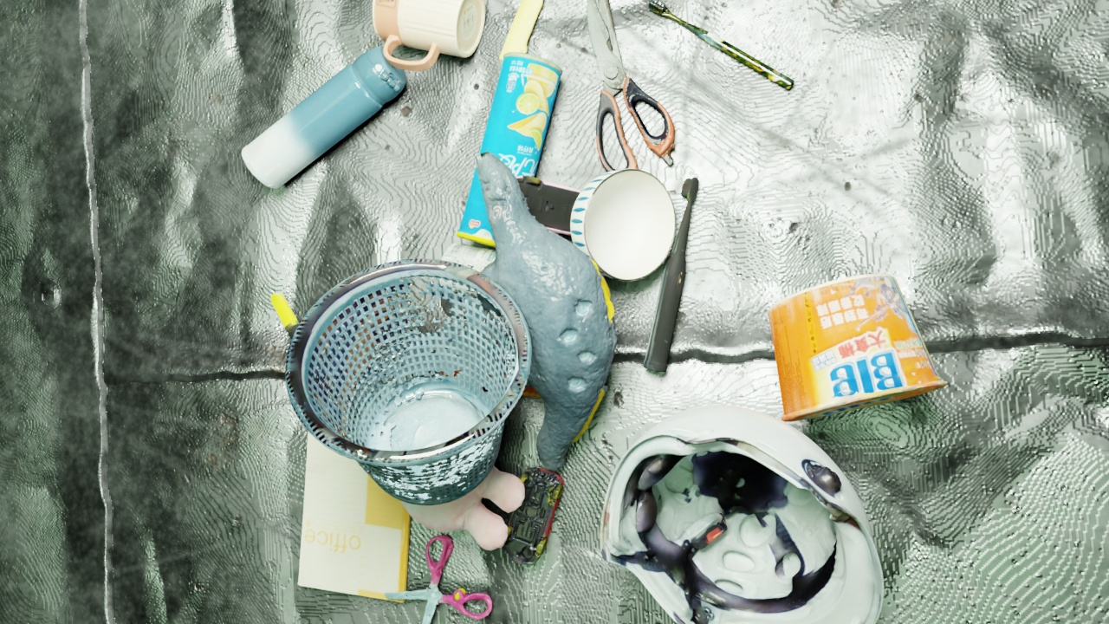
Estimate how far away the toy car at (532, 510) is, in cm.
89.1
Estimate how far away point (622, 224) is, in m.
0.816
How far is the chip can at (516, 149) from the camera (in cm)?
89.3
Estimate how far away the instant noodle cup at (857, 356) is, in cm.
75.6
